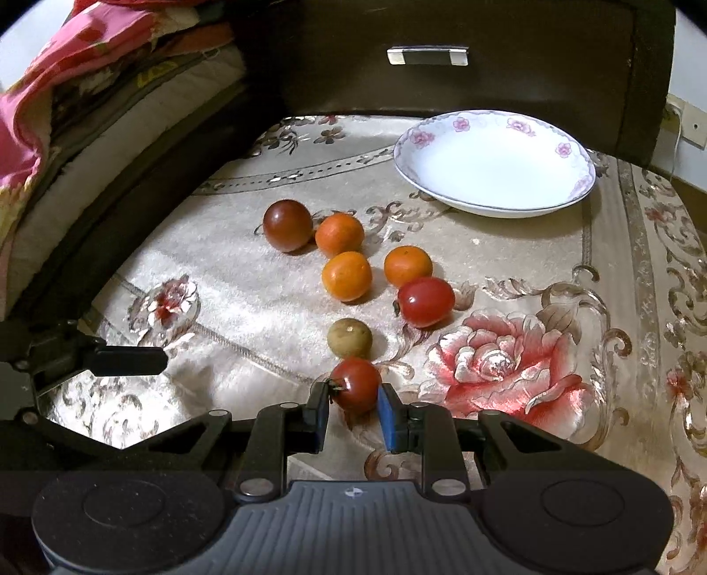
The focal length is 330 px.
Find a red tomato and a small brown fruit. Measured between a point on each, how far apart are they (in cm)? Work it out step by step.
Red tomato: pixel (425, 302), depth ≈ 18.0 cm
Small brown fruit: pixel (349, 339), depth ≈ 17.9 cm
Gap in the image plane ≈ 4.7 cm
Depth gap = 18.0 − 17.9 = 0.1 cm
Total distance = √(gap in the image plane² + depth gap²) = √(4.7² + 0.1²) = 4.7 cm
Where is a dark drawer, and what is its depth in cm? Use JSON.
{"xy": [442, 84], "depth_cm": 29.8}
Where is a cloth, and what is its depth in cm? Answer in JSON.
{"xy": [508, 274], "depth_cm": 20.2}
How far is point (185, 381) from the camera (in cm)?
20.5
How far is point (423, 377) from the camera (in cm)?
17.6
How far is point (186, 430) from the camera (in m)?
0.075
